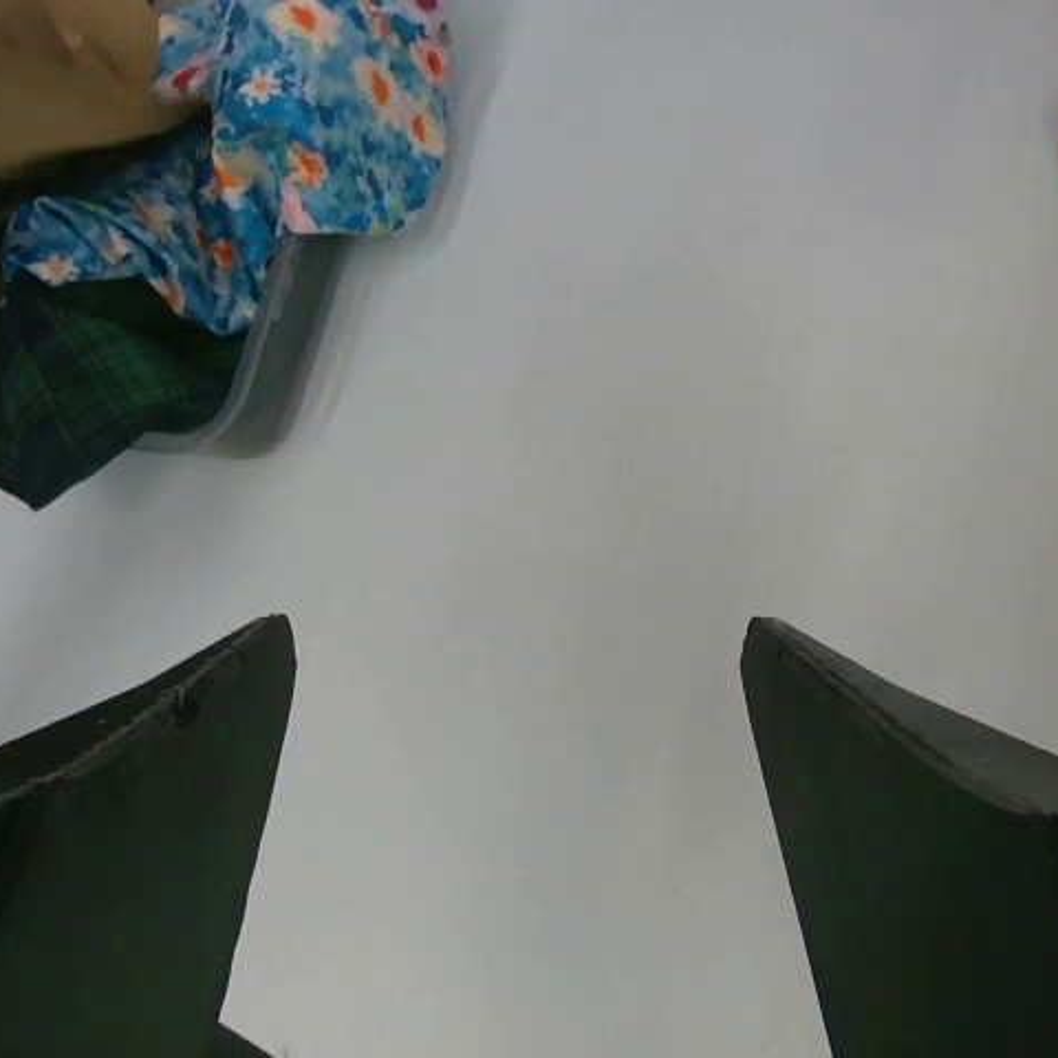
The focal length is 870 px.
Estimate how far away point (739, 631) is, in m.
0.438
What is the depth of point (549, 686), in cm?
45.8
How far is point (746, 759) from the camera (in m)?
0.420
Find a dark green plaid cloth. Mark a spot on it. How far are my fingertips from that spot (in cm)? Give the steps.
Where the fingertips would meet: at (516, 633), depth: about 14.9 cm
Dark green plaid cloth: at (36, 386), depth: about 44.2 cm
Forward = object depth - fingertip depth = 44.2 - 14.9 = 29.3 cm
Right of the fingertips: about -25.1 cm
Down from the fingertips: about -9.4 cm
Total distance = sqrt(forward^2 + right^2 + down^2) = sqrt(29.3^2 + (-25.1)^2 + (-9.4)^2) = 39.7 cm
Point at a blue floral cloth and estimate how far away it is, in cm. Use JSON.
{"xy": [325, 89], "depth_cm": 46.5}
